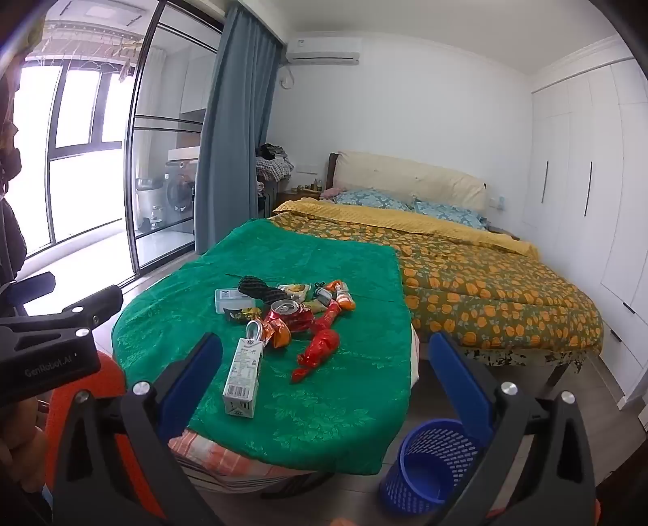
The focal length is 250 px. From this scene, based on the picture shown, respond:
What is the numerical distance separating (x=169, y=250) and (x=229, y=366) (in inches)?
79.38

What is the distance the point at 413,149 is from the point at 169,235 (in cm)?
267.1

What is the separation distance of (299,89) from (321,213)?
2051mm

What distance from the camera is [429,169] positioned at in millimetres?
2310

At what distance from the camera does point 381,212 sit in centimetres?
171.0

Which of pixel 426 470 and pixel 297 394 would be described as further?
pixel 426 470

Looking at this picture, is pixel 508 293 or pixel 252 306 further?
pixel 508 293

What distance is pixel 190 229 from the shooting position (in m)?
2.135

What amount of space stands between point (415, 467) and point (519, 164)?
307.5cm

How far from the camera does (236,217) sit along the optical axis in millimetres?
2160

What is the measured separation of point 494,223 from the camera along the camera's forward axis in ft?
7.872

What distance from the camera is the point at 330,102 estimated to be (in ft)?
7.887

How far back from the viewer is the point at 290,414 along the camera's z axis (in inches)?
12.01

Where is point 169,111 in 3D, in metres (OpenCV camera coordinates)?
(-1.996, -2.005, 2.264)

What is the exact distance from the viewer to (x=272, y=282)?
0.675 m

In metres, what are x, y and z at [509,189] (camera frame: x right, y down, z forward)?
(2.138, -0.897, 2.209)

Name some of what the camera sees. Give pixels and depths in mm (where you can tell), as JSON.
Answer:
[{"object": "blue mesh bin", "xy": [425, 465]}, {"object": "black foam net", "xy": [259, 289]}, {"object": "white-green drink carton", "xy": [243, 376], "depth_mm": 301}, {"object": "clear plastic box", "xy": [232, 300]}, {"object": "green cloth", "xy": [332, 397], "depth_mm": 345}, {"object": "bed", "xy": [486, 283], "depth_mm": 802}]

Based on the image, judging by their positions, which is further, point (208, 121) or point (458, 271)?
point (208, 121)
